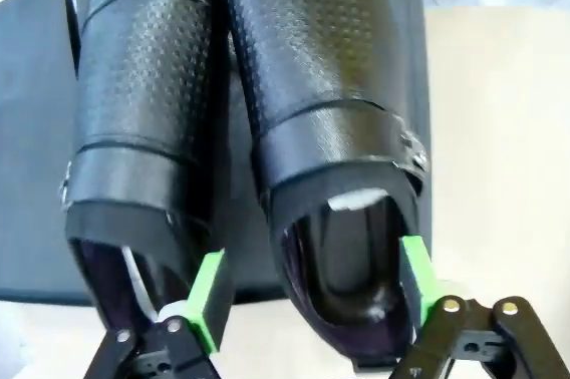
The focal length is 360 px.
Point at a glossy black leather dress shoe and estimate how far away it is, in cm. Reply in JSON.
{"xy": [338, 159], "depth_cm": 12.9}
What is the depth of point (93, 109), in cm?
14.0
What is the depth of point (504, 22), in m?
0.30
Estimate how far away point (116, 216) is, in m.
0.13
